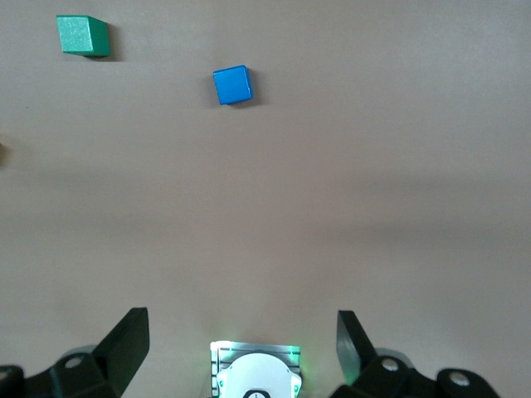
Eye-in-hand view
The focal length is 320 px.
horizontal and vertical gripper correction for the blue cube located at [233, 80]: Left 4 centimetres, then up 20 centimetres
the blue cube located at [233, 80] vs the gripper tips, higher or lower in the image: Higher
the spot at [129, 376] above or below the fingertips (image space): Below
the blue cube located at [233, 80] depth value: 48 centimetres
